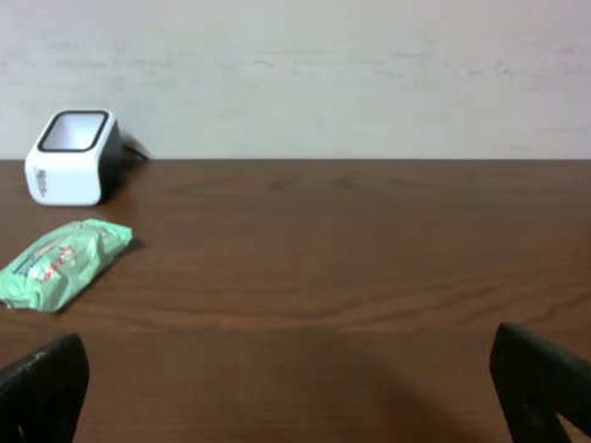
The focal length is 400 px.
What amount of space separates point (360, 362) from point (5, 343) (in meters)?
0.268

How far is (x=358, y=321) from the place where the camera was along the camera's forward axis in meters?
0.327

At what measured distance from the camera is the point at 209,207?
0.479 meters

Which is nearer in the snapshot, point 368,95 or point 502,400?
point 502,400

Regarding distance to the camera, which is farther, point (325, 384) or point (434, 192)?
point (434, 192)

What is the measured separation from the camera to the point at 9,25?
498mm

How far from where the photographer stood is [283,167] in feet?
1.917

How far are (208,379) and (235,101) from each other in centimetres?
40.3

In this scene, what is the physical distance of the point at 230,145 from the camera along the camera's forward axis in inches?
23.49

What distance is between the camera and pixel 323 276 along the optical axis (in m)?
0.375

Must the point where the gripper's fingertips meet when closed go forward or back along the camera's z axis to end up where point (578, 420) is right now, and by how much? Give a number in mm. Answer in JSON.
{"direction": "back", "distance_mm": 24}

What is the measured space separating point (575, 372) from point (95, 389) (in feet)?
0.924

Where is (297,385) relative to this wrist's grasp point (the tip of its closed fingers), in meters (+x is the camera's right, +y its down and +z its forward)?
(0.005, 0.078, 0.179)

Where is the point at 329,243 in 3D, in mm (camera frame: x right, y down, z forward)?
(35, 22, 421)

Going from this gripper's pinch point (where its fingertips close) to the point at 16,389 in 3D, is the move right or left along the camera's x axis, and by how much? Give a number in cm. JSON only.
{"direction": "left", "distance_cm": 4.6}

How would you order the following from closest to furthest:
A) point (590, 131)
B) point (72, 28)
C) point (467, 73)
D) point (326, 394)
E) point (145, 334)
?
point (326, 394) → point (145, 334) → point (72, 28) → point (467, 73) → point (590, 131)

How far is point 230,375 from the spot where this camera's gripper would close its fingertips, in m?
0.202

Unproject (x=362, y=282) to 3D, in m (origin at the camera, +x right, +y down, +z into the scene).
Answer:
(0.061, 0.056, 0.370)

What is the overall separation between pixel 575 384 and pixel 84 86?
622 mm

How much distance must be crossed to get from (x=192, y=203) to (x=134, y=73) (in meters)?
0.210

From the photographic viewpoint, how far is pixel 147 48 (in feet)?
1.708

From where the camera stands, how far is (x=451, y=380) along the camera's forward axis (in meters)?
0.281

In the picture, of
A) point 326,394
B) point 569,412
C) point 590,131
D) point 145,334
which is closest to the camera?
point 569,412

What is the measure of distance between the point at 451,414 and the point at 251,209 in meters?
0.301

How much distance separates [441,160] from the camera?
2.039 ft

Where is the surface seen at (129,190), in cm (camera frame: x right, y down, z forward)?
(-21.7, -4.1, 51.3)

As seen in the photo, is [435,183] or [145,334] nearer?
[145,334]
